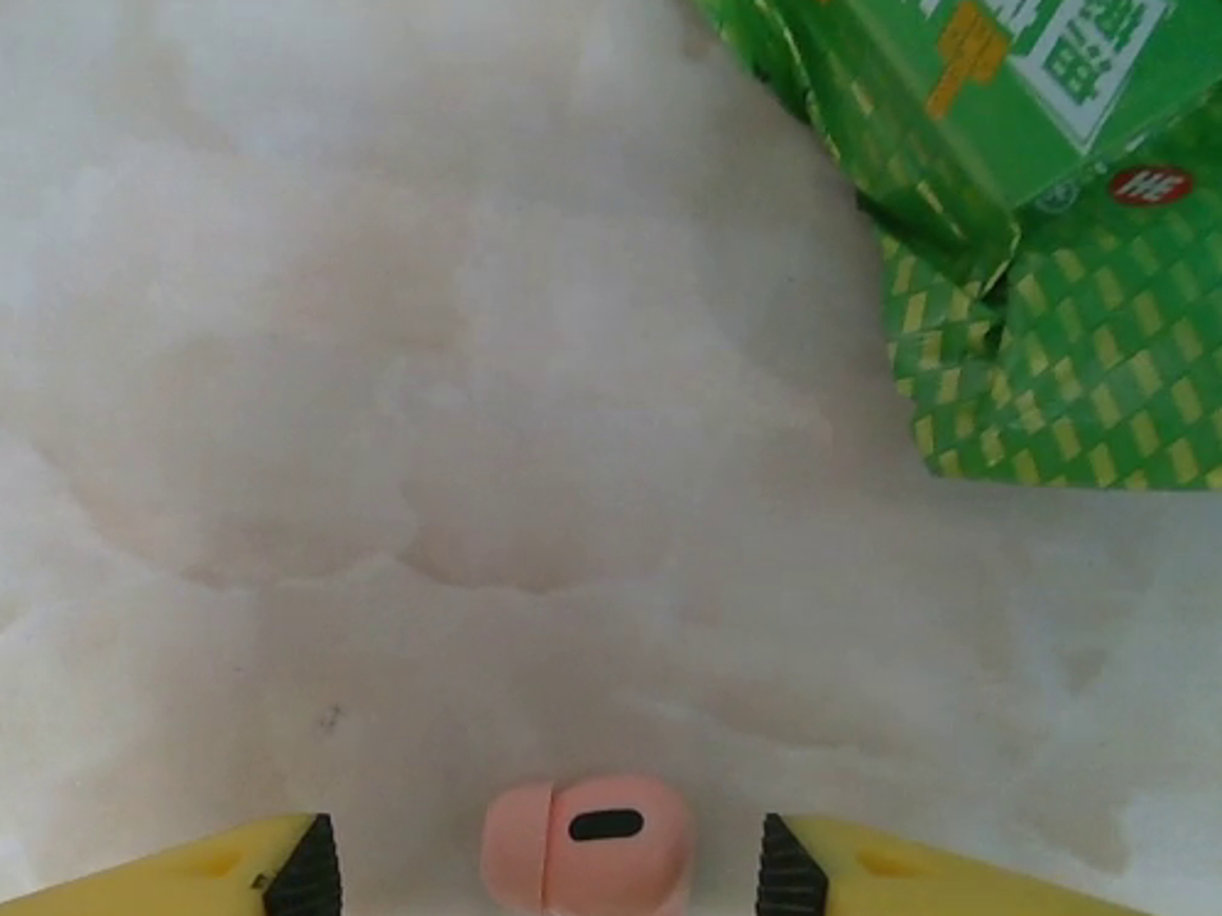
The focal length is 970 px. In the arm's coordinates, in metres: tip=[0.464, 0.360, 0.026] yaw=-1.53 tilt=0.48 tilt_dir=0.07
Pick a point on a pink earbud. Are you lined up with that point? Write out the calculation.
Pink earbud: at (591, 853)
Spot straight below the gripper: (553, 858)
Gap right in the image: about 0.004 m
Gap up in the image: about 0.001 m
Image right, in the arm's axes = (cos(yaw), sin(yaw)) = (cos(-1.53), sin(-1.53)) = (0.041, -0.999)
Image up, in the arm's axes = (-sin(yaw), cos(yaw)) = (0.999, 0.041)
Move = gap right * image right + gap up * image up = 0.004 * (0.041, -0.999) + 0.001 * (0.999, 0.041) = (0.001, -0.004) m
New position = tip + move = (0.464, 0.360) + (0.001, -0.004) = (0.465, 0.356) m
Length of the move = sqrt(0.001^2 + (-0.004)^2) = 0.004 m
Lined up (within 0.02 m)? 0.004 < 0.02, so yes
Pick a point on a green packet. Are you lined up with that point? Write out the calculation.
Green packet: at (1076, 133)
Spot straight below the gripper: (553, 858)
Gap right in the image: about 0.048 m
Gap up in the image: about 0.068 m
Image right, in the arm's axes = (cos(yaw), sin(yaw)) = (cos(-1.53), sin(-1.53)) = (0.041, -0.999)
Image up, in the arm's axes = (-sin(yaw), cos(yaw)) = (0.999, 0.041)
Move = gap right * image right + gap up * image up = 0.048 * (0.041, -0.999) + 0.068 * (0.999, 0.041) = (0.070, -0.045) m
New position = tip + move = (0.464, 0.360) + (0.070, -0.045) = (0.534, 0.315) m
Length of the move = sqrt(0.070^2 + (-0.045)^2) = 0.083 m
Lined up (within 0.02 m)? 0.083 >= 0.02, so no
